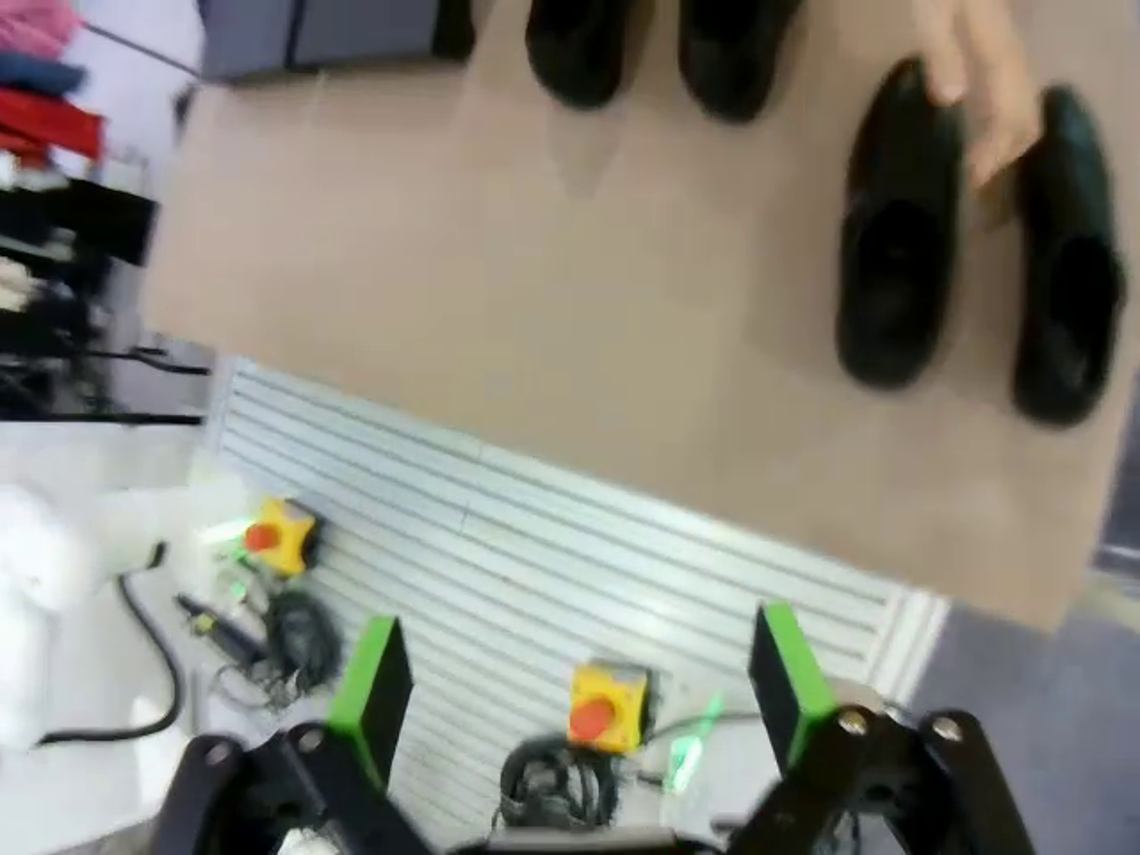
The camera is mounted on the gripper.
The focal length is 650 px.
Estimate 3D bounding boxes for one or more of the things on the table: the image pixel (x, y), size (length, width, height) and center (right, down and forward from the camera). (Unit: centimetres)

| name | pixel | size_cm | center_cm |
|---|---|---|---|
| black shoe | [903, 168] | [25.9, 7.9, 9.4] | [23.5, -15.7, 40.3] |

